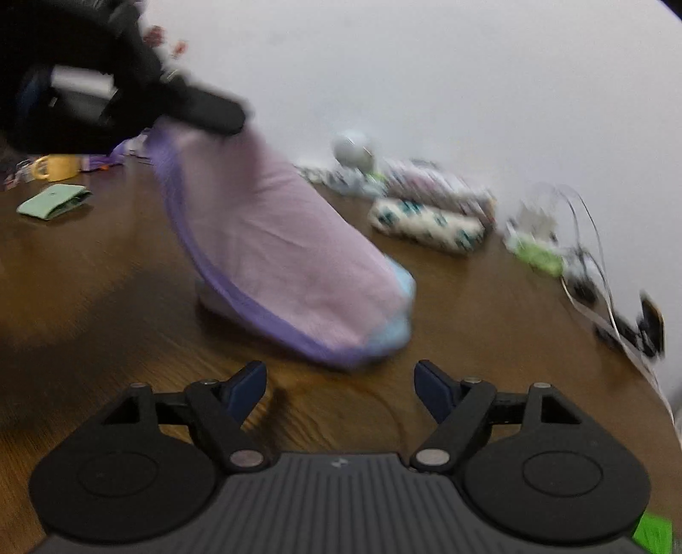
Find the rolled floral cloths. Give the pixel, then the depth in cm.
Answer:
[430, 226], 41.0 cm

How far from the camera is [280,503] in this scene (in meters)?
0.044

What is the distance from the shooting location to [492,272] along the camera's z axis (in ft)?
1.335

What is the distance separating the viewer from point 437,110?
568 mm

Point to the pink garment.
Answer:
(276,238)

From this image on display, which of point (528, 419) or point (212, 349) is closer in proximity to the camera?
point (528, 419)

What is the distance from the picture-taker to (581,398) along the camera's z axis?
204mm

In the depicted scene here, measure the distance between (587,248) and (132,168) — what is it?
3.635ft

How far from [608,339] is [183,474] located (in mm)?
438

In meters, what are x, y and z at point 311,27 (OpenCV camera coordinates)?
(-0.073, -0.633, 0.573)

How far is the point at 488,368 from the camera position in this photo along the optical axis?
229 mm

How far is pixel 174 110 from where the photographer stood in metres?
0.094

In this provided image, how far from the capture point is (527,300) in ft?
1.151

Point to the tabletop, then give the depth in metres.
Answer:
(106, 298), 0.218 metres

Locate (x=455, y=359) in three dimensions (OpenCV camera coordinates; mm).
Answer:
(89, 55, 233)

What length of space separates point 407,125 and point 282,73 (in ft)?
1.152

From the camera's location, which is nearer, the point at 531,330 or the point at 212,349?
the point at 212,349

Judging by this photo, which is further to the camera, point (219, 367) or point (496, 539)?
point (219, 367)

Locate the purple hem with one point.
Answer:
(239, 298)

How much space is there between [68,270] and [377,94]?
0.654 m

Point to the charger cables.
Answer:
(605, 283)

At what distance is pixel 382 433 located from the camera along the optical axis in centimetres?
16.5
